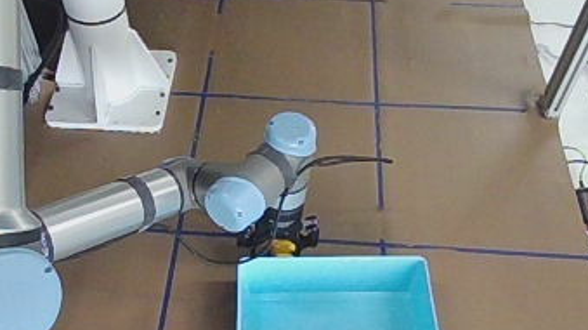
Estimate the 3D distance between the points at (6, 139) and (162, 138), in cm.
79.3
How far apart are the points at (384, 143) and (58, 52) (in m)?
0.75
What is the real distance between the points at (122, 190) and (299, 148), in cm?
25.6
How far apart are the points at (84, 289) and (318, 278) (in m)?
0.43
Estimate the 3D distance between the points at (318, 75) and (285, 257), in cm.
60.5
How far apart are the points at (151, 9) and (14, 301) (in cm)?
125.4
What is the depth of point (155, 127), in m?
1.41
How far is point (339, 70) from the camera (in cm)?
153.1
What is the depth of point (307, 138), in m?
0.92
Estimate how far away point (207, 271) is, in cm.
120.0
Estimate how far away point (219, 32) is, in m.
1.62
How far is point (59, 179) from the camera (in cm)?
133.4
